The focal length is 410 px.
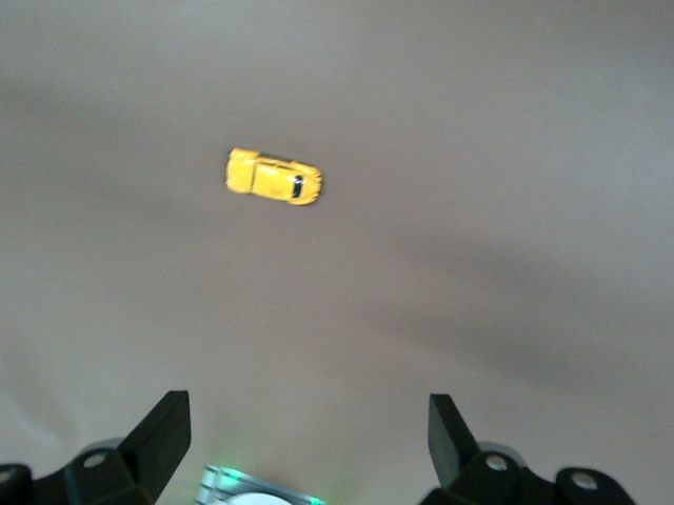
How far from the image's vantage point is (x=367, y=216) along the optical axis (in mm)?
474

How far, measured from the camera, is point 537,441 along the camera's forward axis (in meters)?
0.55

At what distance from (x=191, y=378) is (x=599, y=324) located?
0.54 meters

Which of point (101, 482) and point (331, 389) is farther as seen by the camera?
point (331, 389)

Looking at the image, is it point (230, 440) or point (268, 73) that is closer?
point (268, 73)

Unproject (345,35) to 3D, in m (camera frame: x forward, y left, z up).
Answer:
(0.416, -0.006, 0.225)

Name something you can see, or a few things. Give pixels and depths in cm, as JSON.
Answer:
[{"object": "yellow beetle car", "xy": [273, 177], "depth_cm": 43.6}]

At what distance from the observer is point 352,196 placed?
1.537 feet

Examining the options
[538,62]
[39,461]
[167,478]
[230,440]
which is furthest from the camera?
[39,461]

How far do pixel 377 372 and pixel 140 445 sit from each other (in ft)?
1.48

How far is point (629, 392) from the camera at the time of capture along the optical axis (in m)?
0.51

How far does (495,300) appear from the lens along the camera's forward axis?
19.34 inches

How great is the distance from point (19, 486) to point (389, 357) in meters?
0.46

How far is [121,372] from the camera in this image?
0.58m

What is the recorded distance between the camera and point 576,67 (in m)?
0.41

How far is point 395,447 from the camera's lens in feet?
1.89

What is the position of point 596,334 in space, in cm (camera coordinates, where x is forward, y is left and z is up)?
(49.3, -31.4, -9.8)

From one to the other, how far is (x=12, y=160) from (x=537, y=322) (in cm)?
67.1
